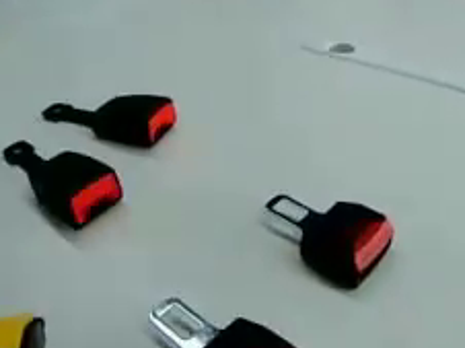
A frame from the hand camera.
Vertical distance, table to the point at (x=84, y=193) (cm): 2.7
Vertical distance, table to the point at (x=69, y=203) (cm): 2.6
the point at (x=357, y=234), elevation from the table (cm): 3.0
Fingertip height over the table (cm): 10.1
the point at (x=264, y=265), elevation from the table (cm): 0.0
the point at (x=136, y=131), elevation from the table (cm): 1.9
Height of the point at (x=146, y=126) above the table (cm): 2.4
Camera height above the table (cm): 22.0
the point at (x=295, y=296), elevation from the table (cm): 0.0
